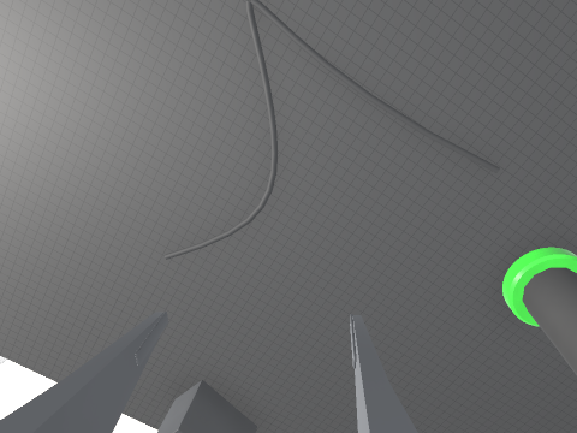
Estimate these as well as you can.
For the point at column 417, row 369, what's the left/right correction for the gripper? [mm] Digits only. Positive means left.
-132
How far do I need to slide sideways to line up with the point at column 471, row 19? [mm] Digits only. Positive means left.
-148
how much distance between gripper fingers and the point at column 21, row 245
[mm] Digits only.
442
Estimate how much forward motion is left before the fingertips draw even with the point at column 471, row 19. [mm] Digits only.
256
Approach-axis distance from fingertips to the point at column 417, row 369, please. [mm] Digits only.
253
